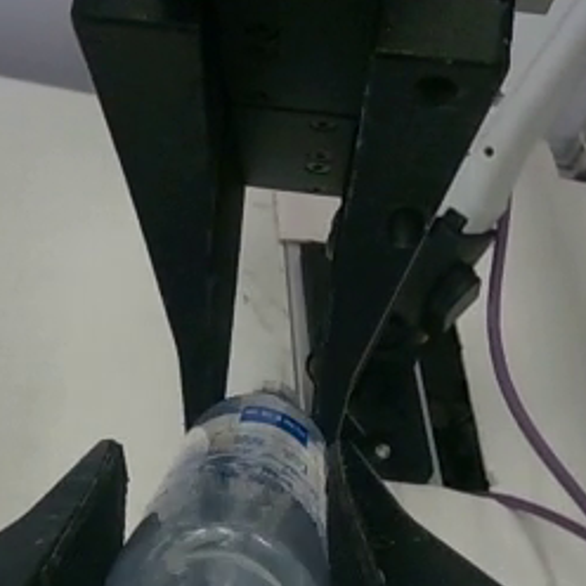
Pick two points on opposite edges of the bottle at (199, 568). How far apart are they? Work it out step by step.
Real size: about 2.8 cm
Endpoints: (112, 571), (327, 564)
Size in the image = sqrt((327 - 112)^2 + (571 - 564)^2) = 215 px
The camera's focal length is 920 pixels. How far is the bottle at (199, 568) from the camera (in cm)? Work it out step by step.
Distance = focal length * real size / size in the image = 920 * 2.8 / 215 = 12.0 cm
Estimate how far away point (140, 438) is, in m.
0.544
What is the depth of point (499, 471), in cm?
59.9
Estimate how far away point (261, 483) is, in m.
0.136
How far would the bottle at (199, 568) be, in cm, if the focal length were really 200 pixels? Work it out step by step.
Distance = focal length * real size / size in the image = 200 * 2.8 / 215 = 2.6 cm
